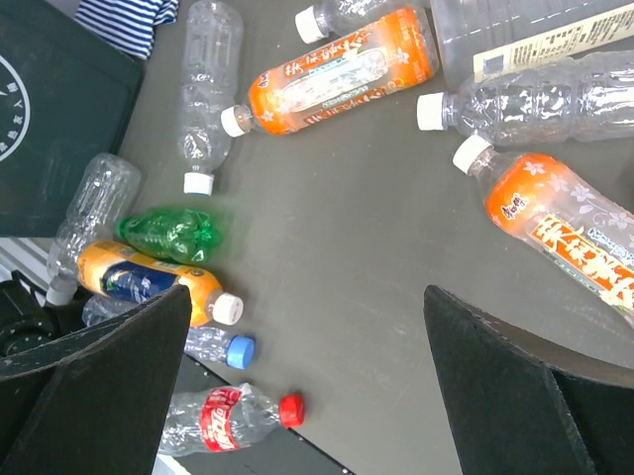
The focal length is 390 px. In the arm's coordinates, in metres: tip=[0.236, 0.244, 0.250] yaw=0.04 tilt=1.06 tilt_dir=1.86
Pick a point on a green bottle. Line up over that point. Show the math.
Green bottle: at (181, 235)
Going straight down, the gripper lands at: (411, 294)
Offset right in the image ~ -0.226 m
Offset up in the image ~ 0.060 m
Image right, in the arm's axes = (cos(yaw), sin(yaw)) = (cos(0.04), sin(0.04)) = (0.999, 0.040)
Image up, in the arm's axes = (-sin(yaw), cos(yaw)) = (-0.040, 0.999)
Move = offset right * image right + offset up * image up = -0.226 * (0.999, 0.040) + 0.060 * (-0.040, 0.999) = (-0.228, 0.051) m
Target = tip + move = (0.236, 0.244) + (-0.228, 0.051) = (0.008, 0.295) m
Distance to move = sqrt((-0.228)**2 + 0.051**2) = 0.234 m
Lined up before moving (within 0.02 m)? 0.234 >= 0.02, so no
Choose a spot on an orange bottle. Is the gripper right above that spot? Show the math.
Orange bottle: at (538, 200)
Going straight down, the gripper lands at: (411, 294)
Offset right in the image ~ 0.102 m
Offset up in the image ~ 0.067 m
Image right, in the arm's axes = (cos(yaw), sin(yaw)) = (cos(0.04), sin(0.04)) = (0.999, 0.040)
Image up, in the arm's axes = (-sin(yaw), cos(yaw)) = (-0.040, 0.999)
Move = offset right * image right + offset up * image up = 0.102 * (0.999, 0.040) + 0.067 * (-0.040, 0.999) = (0.099, 0.071) m
Target = tip + move = (0.236, 0.244) + (0.099, 0.071) = (0.335, 0.315) m
Distance to move = sqrt(0.099**2 + 0.071**2) = 0.122 m
Lined up (within 0.02 m)? 0.122 >= 0.02, so no
